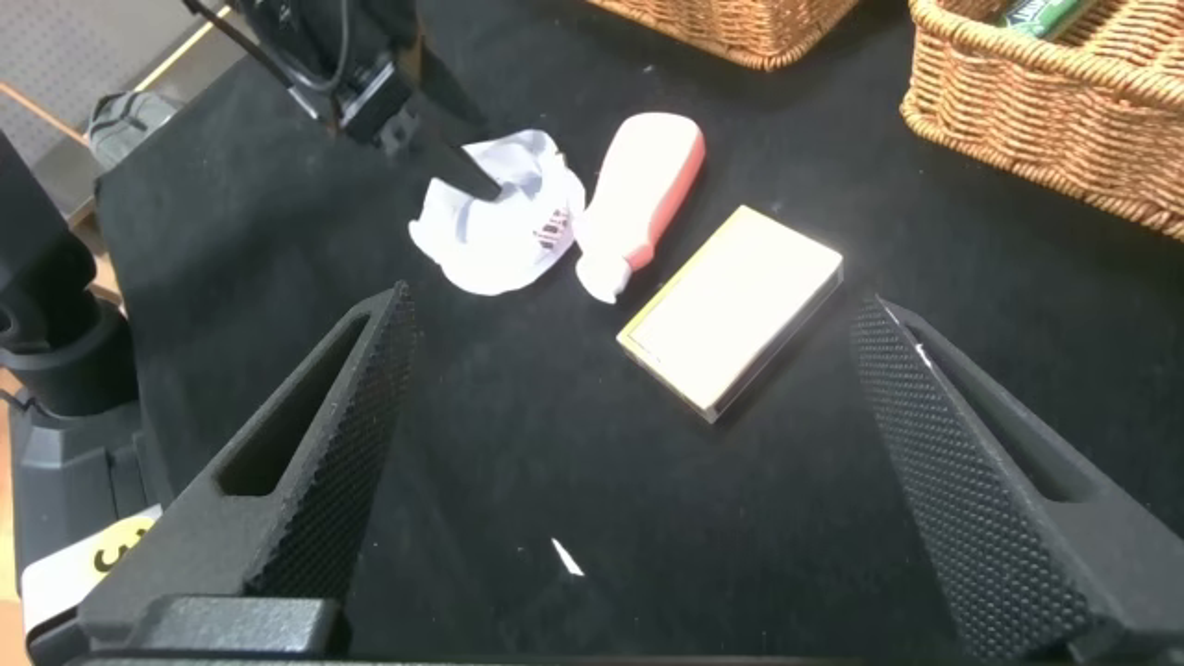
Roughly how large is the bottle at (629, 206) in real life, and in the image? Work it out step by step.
True span ≈ 11.3 cm
Endpoints: (588, 289), (675, 115)
Apparent span = √((675 - 588)² + (289 - 115)²) = 195 px
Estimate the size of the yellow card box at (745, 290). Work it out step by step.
True span ≈ 9.6 cm
Endpoints: (662, 382), (797, 234)
Apparent span = √((797 - 662)² + (382 - 234)²) = 200 px
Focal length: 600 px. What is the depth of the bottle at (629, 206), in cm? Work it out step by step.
Distance from the camera = focal length · true span / apparent span = 600 · 11.3 / 195 = 34.8 cm
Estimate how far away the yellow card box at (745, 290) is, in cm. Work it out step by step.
Distance from the camera = focal length · true span / apparent span = 600 · 9.6 / 200 = 28.8 cm
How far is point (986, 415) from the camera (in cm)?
9.3
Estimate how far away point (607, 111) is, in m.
0.405
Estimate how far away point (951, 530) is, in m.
0.094
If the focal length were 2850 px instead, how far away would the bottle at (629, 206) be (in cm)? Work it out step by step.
Distance from the camera = focal length · true span / apparent span = 2850 · 11.3 / 195 = 165.2 cm
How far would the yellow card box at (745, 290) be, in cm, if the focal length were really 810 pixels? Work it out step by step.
Distance from the camera = focal length · true span / apparent span = 810 · 9.6 / 200 = 38.9 cm
